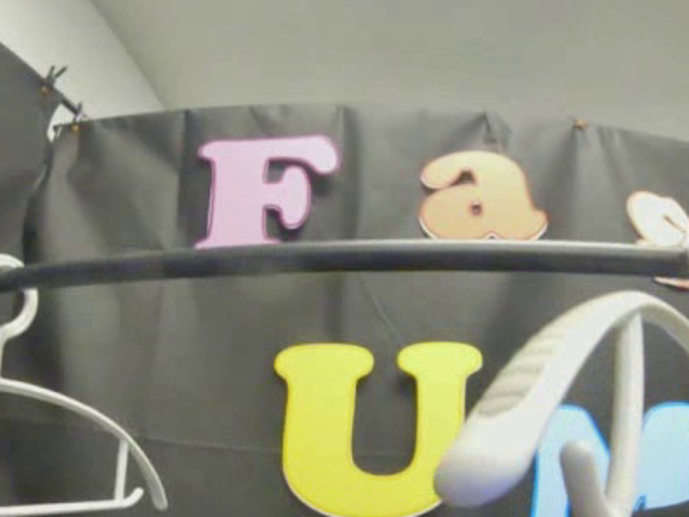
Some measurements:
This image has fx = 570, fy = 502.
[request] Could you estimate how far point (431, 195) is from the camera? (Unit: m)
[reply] Close to 1.127 metres.
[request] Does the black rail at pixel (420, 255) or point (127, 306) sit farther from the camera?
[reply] Point (127, 306) sits farther back.
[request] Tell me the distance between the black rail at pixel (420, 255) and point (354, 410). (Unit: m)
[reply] Around 0.675 metres.
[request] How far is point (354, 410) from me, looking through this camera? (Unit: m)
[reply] Close to 0.897 metres.
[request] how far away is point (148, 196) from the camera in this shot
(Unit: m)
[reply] Its depth is about 1.173 metres.
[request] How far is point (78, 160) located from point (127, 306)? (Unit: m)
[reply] They're about 0.503 metres apart.
